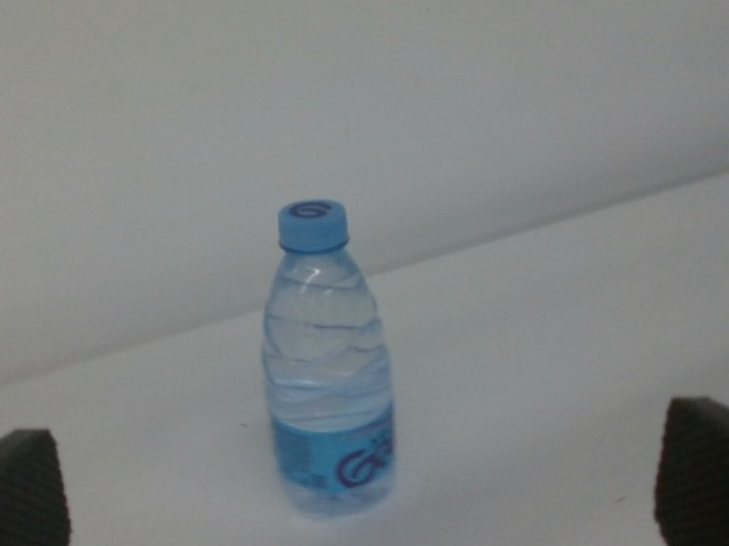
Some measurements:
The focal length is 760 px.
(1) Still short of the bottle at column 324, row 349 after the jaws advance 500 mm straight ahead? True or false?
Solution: False
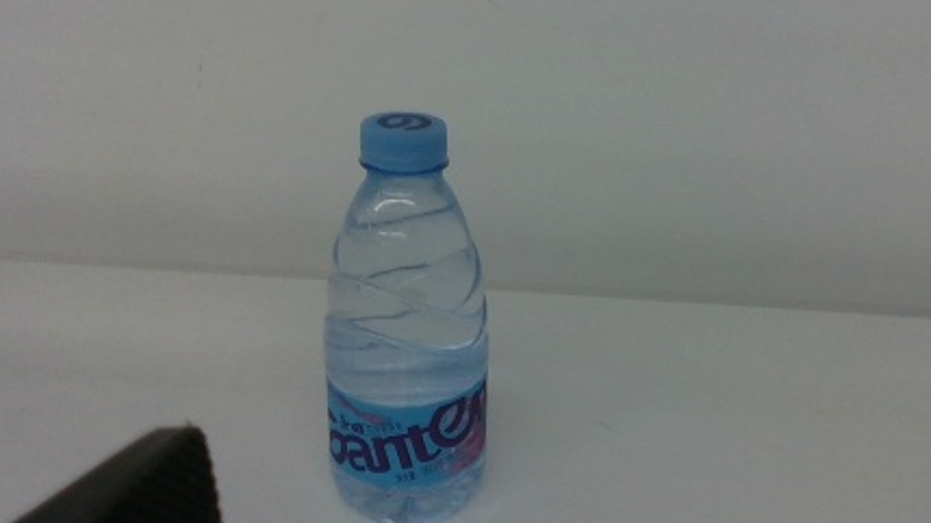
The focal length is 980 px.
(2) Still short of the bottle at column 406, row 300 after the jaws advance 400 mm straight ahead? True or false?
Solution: False
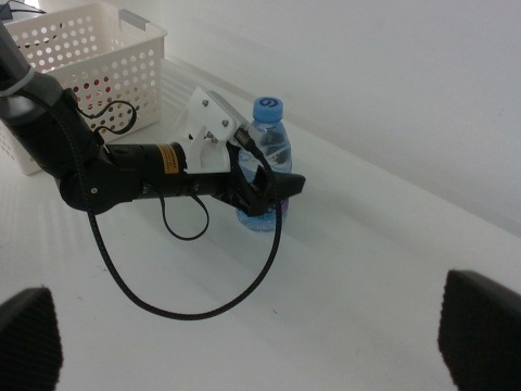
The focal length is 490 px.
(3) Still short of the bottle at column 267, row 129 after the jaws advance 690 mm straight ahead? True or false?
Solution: False
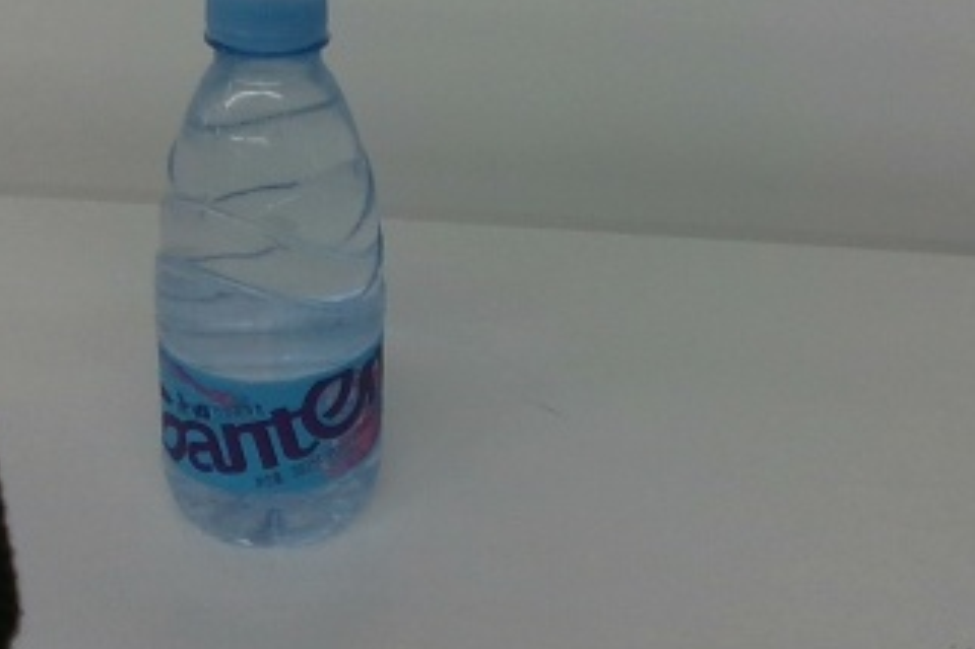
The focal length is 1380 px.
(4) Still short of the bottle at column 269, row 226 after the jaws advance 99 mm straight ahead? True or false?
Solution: True
